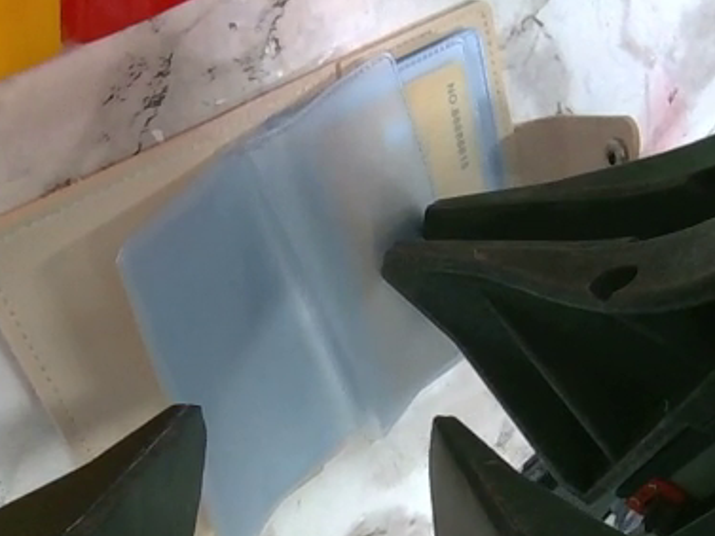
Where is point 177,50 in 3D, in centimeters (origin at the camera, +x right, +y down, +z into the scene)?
(-4.0, -4.8, 16.8)

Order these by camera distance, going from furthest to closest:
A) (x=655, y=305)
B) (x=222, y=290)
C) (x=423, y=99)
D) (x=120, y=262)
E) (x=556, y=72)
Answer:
1. (x=556, y=72)
2. (x=423, y=99)
3. (x=222, y=290)
4. (x=120, y=262)
5. (x=655, y=305)

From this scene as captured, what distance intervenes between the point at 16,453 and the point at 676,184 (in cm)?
15.2

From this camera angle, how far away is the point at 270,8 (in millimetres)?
181

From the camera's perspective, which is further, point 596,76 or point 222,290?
point 596,76

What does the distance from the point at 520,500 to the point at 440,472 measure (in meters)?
0.045

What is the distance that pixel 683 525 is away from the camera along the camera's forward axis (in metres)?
0.148

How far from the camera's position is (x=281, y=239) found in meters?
0.188

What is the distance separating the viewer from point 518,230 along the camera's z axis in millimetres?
186

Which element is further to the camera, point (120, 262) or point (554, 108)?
point (554, 108)

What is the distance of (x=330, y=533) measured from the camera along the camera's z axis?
0.230 m

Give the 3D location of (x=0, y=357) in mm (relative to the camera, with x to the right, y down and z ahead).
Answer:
(-76, 19, 155)

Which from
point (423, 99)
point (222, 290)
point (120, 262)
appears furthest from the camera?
point (423, 99)

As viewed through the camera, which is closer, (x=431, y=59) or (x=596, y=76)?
(x=431, y=59)

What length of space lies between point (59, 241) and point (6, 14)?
6.1cm

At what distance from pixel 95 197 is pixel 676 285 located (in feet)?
0.383

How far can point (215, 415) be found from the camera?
17.9cm

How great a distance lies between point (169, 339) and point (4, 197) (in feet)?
0.147

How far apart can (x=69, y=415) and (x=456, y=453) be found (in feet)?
0.312

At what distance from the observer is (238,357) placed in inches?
7.19

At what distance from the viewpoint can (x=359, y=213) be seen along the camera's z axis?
20.2cm

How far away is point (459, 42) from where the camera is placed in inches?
8.55

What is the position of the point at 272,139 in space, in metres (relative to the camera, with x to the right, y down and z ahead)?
(-0.021, -0.031, 0.184)
